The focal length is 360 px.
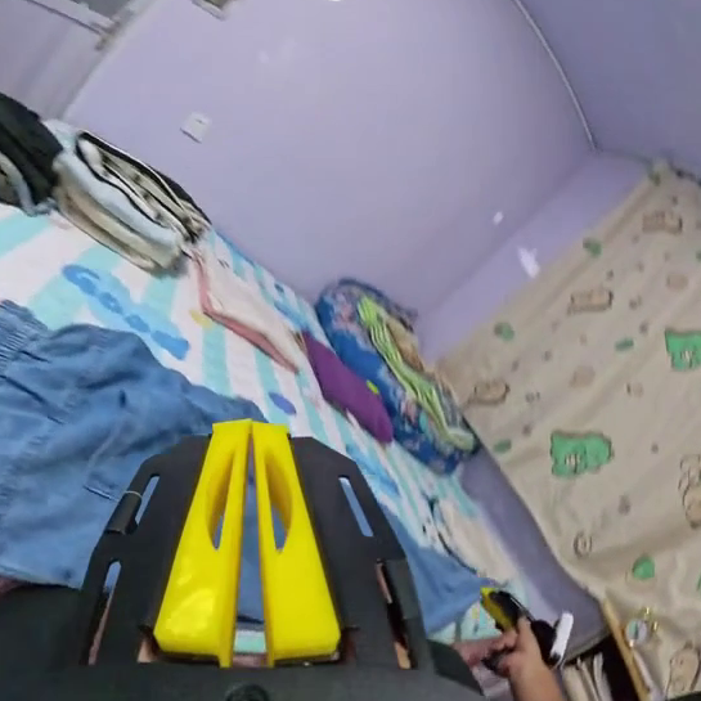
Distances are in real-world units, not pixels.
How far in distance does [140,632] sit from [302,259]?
237.8 cm

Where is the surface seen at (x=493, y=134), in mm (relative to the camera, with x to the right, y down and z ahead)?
(1072, -1538, 2331)

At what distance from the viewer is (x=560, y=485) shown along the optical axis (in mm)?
1485

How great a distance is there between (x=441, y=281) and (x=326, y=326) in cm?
112.1

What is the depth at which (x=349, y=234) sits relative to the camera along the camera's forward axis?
2.36m

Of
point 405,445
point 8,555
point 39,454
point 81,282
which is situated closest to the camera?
point 8,555

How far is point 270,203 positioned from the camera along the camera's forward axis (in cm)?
208.2

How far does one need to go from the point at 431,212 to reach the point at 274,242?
1108 millimetres

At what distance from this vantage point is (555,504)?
1451 millimetres

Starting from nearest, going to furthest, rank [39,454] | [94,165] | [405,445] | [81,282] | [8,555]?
1. [8,555]
2. [39,454]
3. [81,282]
4. [94,165]
5. [405,445]

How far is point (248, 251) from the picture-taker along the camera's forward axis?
7.071 feet

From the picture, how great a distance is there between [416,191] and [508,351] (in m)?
1.18

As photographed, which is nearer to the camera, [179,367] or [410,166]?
[179,367]

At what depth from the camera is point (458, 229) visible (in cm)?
263.1

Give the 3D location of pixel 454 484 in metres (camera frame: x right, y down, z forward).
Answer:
(0.594, 0.694, 1.877)

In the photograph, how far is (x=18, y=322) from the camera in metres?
0.27

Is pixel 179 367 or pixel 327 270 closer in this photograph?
pixel 179 367

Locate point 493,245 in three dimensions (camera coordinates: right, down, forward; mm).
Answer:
(1139, -843, 2792)

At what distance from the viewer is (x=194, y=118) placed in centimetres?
167.9

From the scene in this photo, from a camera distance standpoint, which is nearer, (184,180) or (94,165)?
(94,165)

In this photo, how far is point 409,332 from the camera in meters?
2.58

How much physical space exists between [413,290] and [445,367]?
2.267ft

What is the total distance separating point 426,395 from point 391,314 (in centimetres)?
94.4
